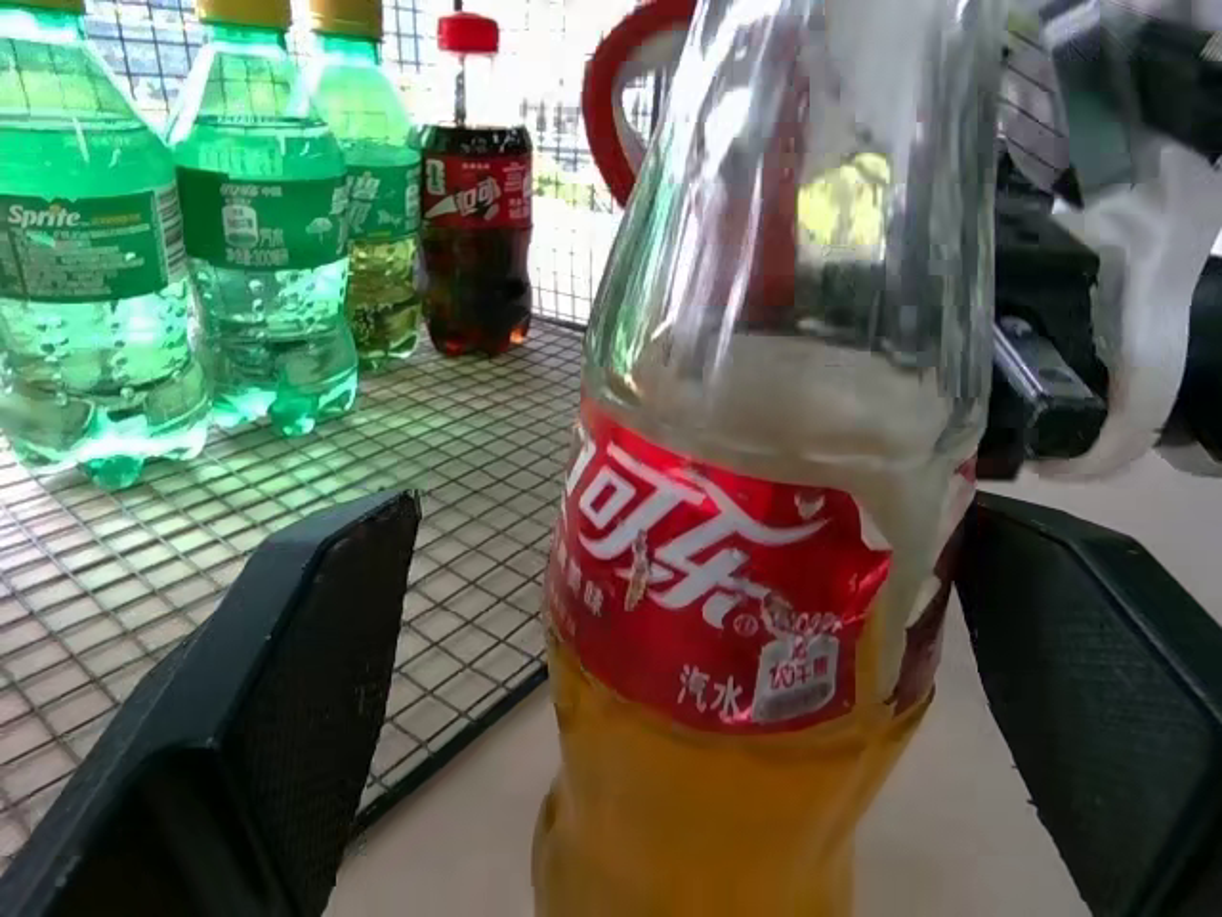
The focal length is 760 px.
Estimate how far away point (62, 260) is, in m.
0.215
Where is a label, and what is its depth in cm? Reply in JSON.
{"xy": [711, 591], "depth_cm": 8.0}
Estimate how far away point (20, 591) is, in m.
0.198
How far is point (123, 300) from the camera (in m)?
0.229
